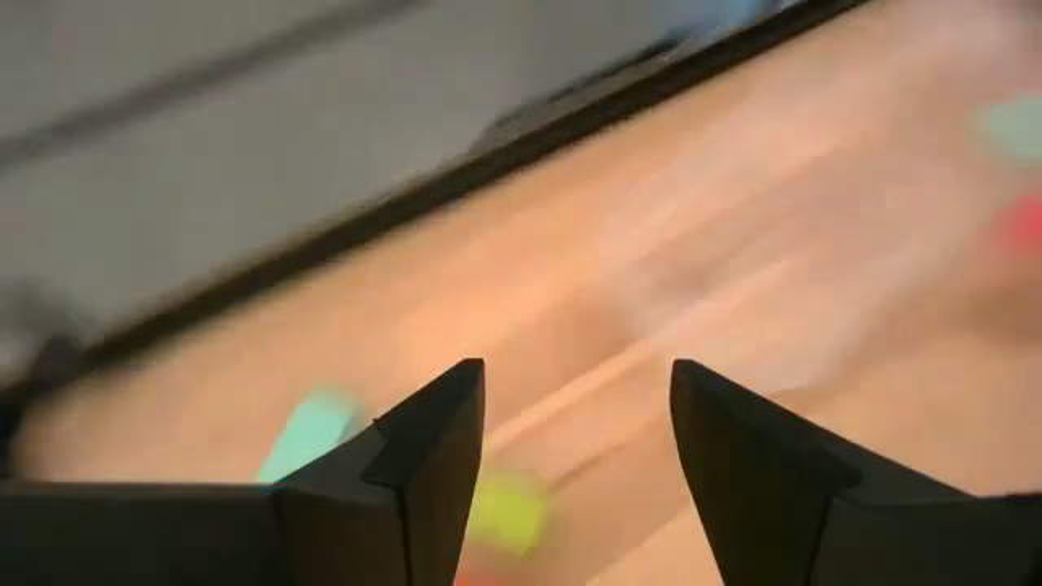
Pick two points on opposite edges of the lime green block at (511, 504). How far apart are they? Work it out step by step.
Real span ≈ 3.7 cm
Edge pixels: (497, 547), (520, 479)
Apparent span = √((520 − 497)² + (547 − 479)²) = 72 px
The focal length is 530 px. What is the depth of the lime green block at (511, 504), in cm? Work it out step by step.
Distance from the camera = focal length × real span / apparent span = 530 × 3.7 / 72 = 27.2 cm
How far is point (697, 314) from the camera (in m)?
0.337
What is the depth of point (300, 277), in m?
0.333
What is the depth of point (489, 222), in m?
0.357
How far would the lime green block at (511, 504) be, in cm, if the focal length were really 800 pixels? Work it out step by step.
Distance from the camera = focal length × real span / apparent span = 800 × 3.7 / 72 = 41.1 cm
